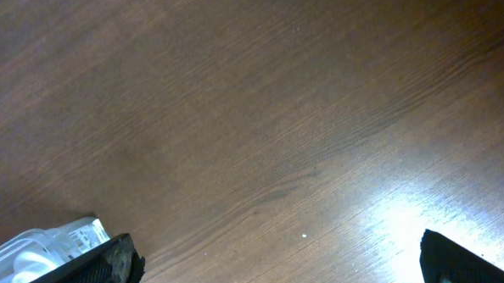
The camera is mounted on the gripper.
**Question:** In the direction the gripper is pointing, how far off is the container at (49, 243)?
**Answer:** 12.1cm

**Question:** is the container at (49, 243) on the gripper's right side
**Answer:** No

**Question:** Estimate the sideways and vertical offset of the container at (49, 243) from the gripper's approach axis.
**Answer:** 20.4cm left and 11.5cm down

